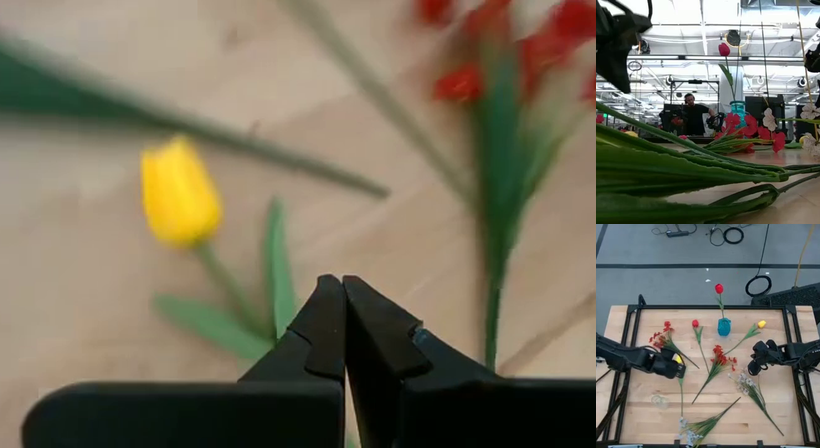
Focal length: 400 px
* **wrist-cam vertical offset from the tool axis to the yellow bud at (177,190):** 1.2 centimeters up
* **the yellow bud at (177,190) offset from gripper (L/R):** 6.3 centimeters to the left
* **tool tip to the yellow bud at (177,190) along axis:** 7.1 centimeters
